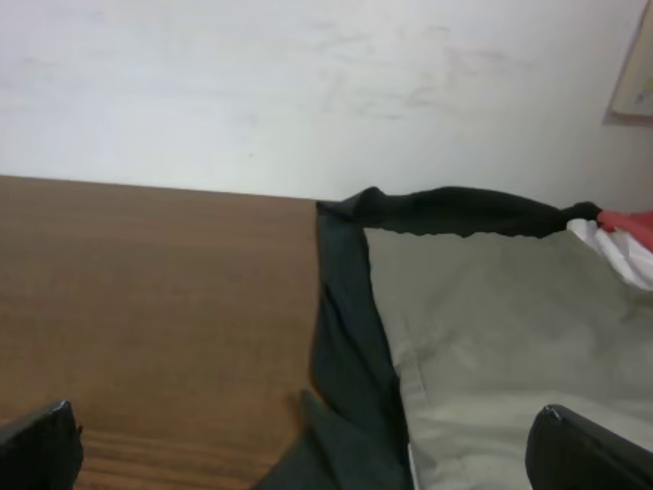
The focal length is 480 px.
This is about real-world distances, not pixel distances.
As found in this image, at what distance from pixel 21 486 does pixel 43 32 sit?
621 mm

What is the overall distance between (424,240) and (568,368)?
226mm

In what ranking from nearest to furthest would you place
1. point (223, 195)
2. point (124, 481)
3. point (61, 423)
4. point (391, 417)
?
point (61, 423) → point (124, 481) → point (391, 417) → point (223, 195)

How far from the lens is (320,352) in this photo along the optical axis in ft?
1.216

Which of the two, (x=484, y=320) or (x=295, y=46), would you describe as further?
(x=295, y=46)

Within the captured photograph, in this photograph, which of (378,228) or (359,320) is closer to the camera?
(359,320)

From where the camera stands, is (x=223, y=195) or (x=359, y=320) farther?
(x=223, y=195)

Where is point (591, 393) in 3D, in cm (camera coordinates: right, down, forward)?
(17.6, 9.9, 32.7)

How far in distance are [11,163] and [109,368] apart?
437 millimetres

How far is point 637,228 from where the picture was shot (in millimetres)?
569

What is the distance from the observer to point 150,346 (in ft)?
1.187

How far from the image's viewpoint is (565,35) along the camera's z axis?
0.564 m

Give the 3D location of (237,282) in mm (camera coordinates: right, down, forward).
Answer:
(-85, 35, 453)

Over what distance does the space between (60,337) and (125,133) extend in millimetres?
327

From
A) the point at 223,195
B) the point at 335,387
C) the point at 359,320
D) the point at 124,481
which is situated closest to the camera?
the point at 124,481

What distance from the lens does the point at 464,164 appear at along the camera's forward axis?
24.89 inches

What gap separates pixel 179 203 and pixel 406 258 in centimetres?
28.9

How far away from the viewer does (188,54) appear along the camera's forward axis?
561 millimetres

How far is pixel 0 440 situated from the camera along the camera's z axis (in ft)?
0.231

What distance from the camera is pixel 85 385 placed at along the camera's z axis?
322 mm

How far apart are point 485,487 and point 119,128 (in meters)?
0.563

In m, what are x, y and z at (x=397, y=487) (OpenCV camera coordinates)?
(0.039, 0.132, 0.261)

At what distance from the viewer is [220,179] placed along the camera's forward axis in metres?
0.634
